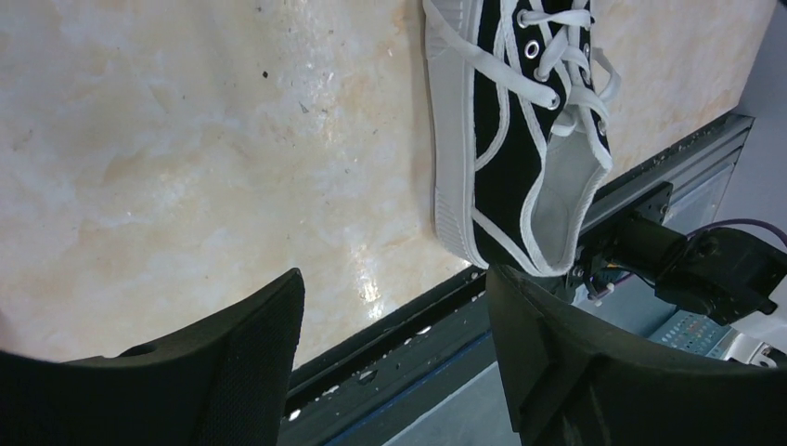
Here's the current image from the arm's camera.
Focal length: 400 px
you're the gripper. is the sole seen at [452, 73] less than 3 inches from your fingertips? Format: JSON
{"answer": false}

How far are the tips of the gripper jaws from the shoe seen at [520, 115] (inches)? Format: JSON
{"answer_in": 4.8}

